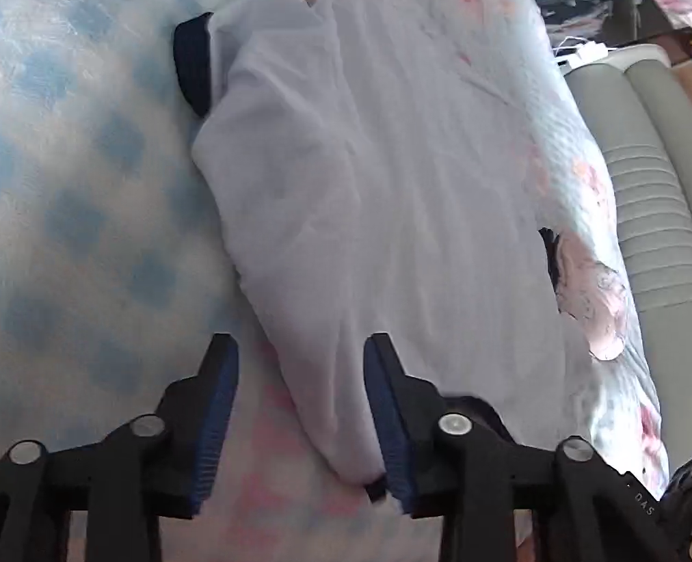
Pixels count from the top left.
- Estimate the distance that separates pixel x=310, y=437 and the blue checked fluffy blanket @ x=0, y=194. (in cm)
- 13.6 cm
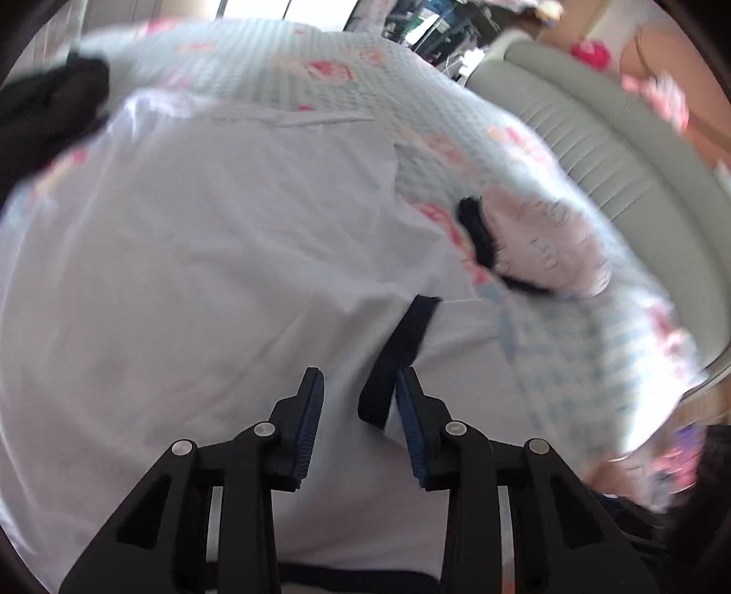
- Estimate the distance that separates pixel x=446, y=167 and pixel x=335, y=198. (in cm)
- 24.2 cm
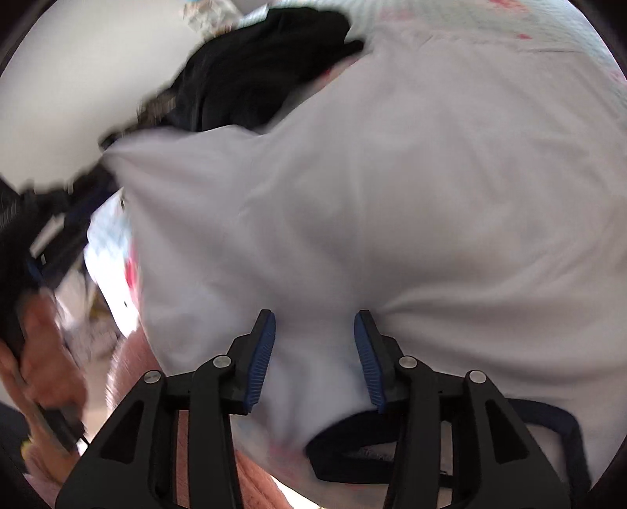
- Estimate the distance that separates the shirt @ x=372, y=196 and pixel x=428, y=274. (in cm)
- 5.1 cm
